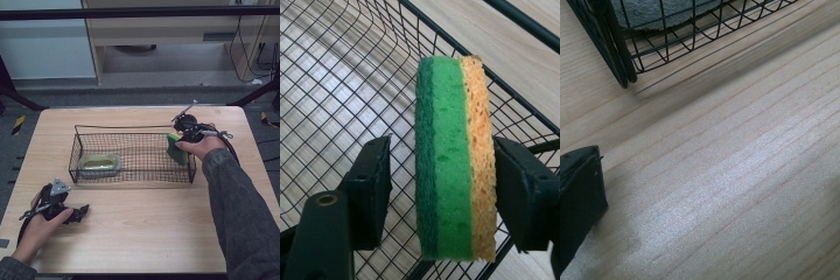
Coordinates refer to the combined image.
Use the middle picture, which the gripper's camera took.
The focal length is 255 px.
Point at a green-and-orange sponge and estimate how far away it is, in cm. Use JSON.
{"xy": [455, 158], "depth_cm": 7.9}
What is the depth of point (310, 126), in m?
0.191
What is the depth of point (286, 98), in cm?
19.4
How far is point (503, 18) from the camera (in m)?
0.215
